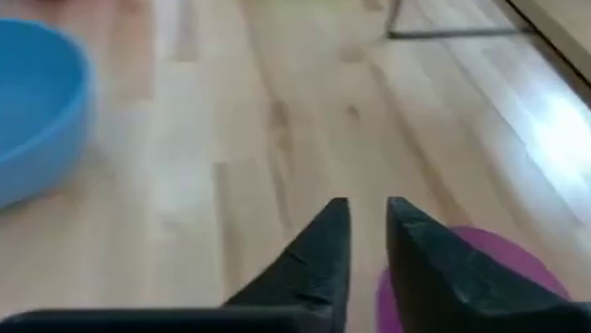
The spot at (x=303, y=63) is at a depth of 43.0 centimetres.
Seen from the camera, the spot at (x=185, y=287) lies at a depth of 27.4 centimetres.
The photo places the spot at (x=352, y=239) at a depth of 30.2 centimetres.
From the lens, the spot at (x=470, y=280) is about 6.5 centimetres away.
